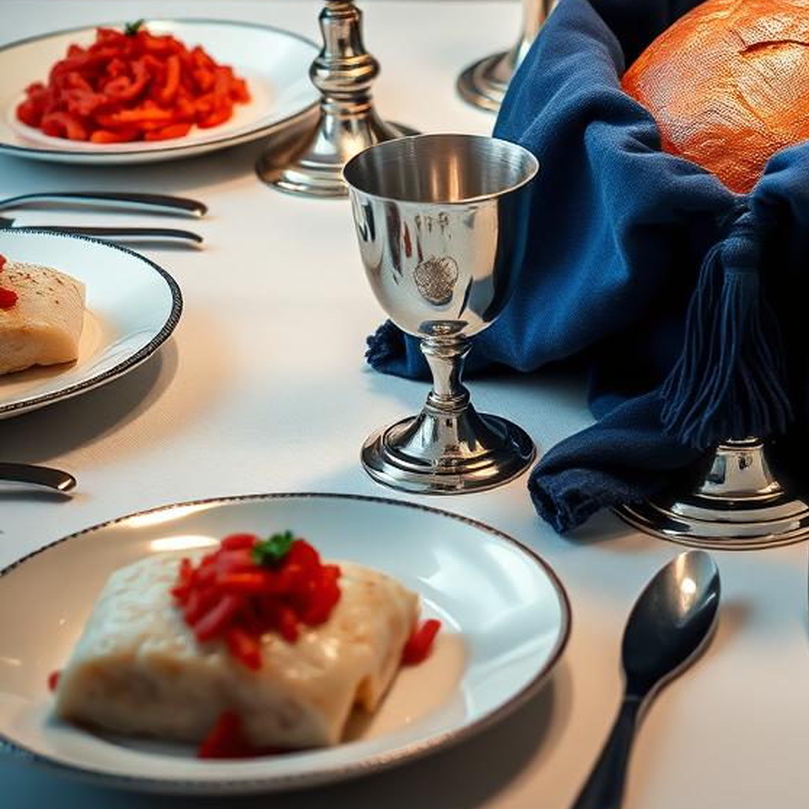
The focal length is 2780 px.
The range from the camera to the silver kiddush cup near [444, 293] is 1.159 m.
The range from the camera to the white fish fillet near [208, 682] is 1.005 m.
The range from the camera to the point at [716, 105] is 1.277 m.
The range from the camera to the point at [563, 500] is 1.156 m.
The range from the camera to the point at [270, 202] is 1.480 m.
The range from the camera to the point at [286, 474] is 1.199 m.
